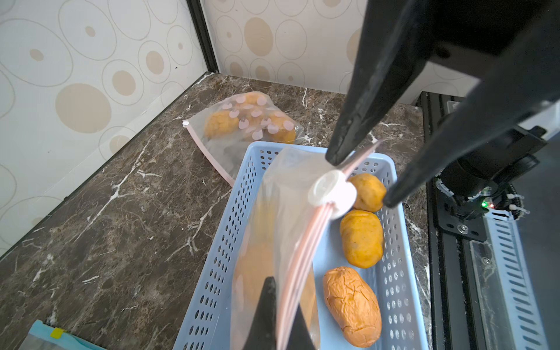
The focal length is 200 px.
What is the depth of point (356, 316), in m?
0.24
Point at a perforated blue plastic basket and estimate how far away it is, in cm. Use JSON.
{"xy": [205, 327], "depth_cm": 25.3}
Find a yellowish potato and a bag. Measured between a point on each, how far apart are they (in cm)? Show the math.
Yellowish potato: at (360, 224), depth ≈ 29.5 cm
Bag: at (243, 119), depth ≈ 45.7 cm
Difference in the image plane ≈ 27.8 cm
Depth difference = 45.7 - 29.5 = 16.2 cm
Total distance = sqrt(difference in the image plane^2 + depth difference^2) = sqrt(27.8^2 + 16.2^2) = 32.2 cm
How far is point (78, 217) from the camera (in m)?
0.40
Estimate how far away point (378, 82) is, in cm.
8.0
